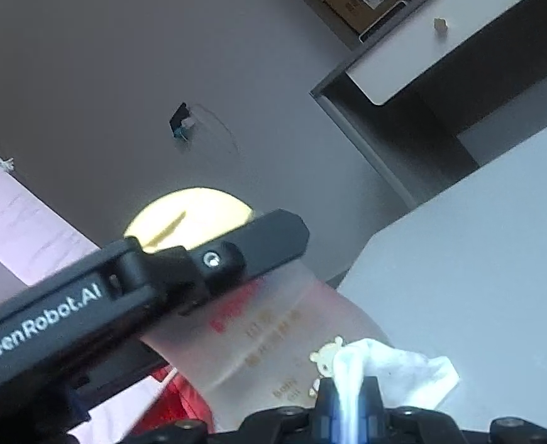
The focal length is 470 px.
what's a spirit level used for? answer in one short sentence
it's used to check whether a surface is perfectly horizontal or vertical.
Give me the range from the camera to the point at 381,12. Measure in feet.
4.7 feet
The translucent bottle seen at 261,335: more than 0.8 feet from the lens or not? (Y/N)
N
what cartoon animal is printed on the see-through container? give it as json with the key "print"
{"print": "bear"}
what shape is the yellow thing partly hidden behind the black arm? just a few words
round, like a disc or dome
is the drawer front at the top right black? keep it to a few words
no, it's white
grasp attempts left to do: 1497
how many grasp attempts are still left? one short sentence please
there are 1497 grasp attempts left.
